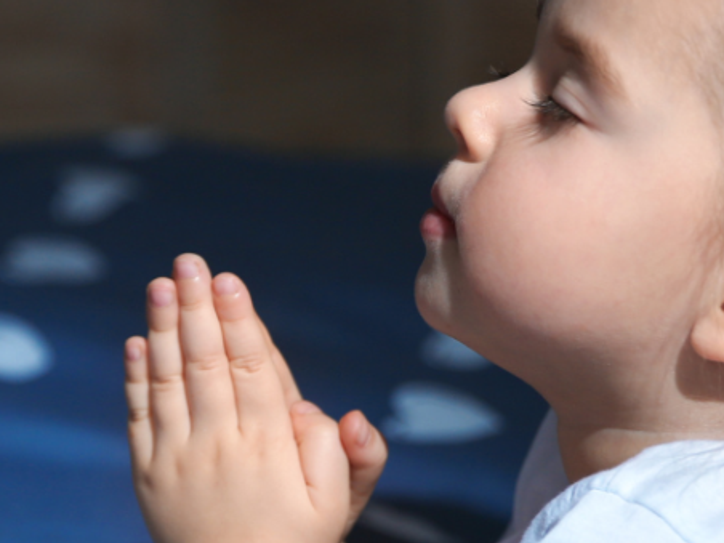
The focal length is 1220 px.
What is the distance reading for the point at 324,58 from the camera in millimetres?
3052

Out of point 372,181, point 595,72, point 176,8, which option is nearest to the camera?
point 595,72

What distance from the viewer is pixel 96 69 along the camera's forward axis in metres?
2.76

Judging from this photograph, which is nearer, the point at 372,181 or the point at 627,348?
the point at 627,348

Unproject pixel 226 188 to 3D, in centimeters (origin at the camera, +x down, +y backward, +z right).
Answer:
(-10, -143, -16)

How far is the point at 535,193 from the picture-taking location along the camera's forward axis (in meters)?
0.57

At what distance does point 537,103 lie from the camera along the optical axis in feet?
1.95

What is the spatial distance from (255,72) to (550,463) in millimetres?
2452

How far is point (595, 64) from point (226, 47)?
2535 millimetres

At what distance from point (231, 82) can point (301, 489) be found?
2528mm

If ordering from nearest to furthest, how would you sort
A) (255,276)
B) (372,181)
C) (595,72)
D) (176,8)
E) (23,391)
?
(595,72)
(23,391)
(255,276)
(372,181)
(176,8)

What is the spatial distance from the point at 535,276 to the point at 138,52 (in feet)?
7.67

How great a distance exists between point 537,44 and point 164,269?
25.8 inches

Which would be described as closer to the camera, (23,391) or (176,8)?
(23,391)

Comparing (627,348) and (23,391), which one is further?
(23,391)

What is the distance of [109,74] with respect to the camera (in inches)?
109

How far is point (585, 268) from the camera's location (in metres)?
0.57

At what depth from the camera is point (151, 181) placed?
1435mm

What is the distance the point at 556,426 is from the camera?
27.2 inches

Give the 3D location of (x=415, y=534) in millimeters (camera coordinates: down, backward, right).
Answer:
(165, -775, 33)

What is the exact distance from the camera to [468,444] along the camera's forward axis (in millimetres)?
892

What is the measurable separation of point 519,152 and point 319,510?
0.64 ft

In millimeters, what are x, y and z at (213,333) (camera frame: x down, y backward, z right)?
(31, -603, -74)
